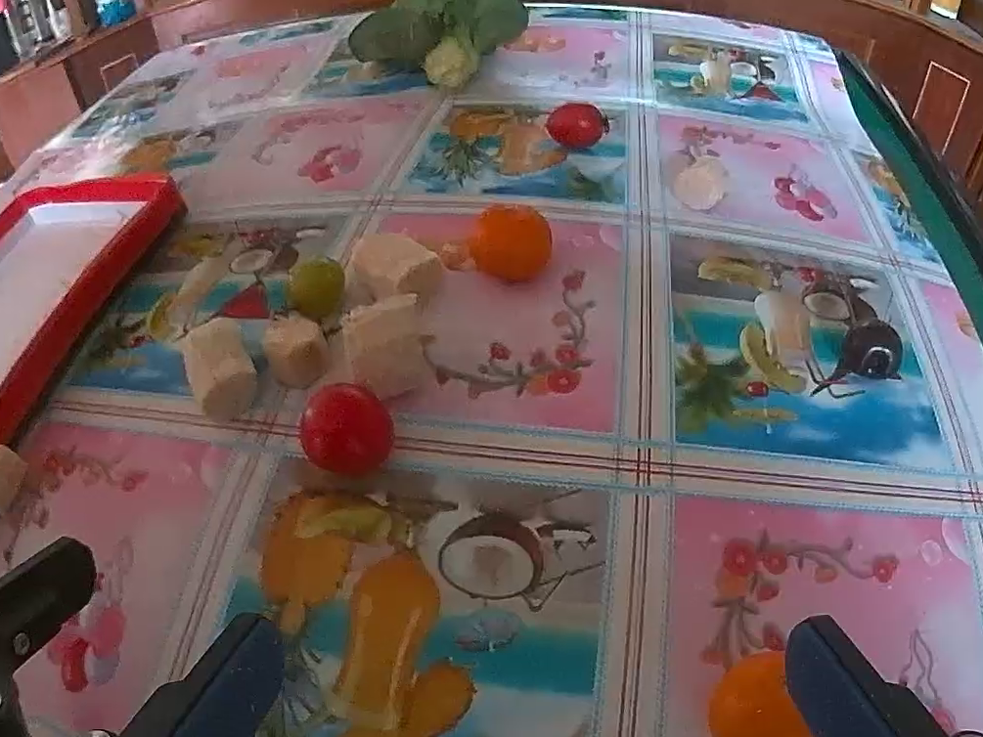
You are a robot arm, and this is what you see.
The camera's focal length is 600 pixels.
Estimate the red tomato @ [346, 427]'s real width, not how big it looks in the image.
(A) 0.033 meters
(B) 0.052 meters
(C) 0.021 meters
A
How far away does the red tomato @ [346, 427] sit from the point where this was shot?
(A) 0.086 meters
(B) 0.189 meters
B
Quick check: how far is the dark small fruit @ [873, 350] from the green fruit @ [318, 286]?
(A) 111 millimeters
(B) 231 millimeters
B
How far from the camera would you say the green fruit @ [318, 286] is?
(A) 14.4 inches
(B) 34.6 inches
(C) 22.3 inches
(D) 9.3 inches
D
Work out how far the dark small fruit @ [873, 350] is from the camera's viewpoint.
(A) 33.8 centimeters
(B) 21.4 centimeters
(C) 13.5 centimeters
B
